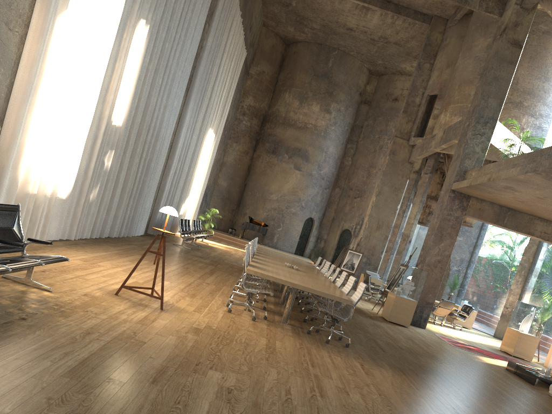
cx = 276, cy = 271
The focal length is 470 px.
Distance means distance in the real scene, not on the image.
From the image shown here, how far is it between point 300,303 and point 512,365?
4.74m

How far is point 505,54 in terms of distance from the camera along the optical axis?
12.5m

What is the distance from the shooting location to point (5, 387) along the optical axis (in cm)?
290

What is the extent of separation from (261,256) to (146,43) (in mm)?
4850

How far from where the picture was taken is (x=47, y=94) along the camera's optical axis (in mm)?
6574

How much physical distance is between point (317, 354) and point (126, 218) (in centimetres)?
732

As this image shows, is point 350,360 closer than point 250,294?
Yes

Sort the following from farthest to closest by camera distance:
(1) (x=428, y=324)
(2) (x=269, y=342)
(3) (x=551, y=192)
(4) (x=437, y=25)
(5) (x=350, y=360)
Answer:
(4) (x=437, y=25)
(1) (x=428, y=324)
(3) (x=551, y=192)
(5) (x=350, y=360)
(2) (x=269, y=342)

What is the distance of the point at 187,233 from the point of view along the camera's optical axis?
51.4 feet

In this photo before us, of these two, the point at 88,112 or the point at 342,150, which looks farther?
the point at 342,150

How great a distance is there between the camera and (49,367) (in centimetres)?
337

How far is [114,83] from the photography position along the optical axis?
854 cm

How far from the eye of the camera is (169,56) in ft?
36.7

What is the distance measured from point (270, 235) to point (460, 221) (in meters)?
14.4

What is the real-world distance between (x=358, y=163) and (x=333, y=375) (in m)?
23.2

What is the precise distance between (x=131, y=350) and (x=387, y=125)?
976 inches

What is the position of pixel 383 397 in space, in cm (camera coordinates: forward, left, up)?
(527, -119, -140)

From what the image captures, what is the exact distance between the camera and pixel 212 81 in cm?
1645

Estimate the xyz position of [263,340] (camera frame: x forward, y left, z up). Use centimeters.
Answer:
(613, 16, -90)

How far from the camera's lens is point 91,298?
552 cm

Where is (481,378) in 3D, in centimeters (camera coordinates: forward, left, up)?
(839, -364, -190)

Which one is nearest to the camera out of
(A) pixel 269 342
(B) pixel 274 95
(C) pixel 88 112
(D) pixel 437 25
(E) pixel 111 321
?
(E) pixel 111 321

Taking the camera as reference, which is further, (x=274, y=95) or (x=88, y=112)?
(x=274, y=95)
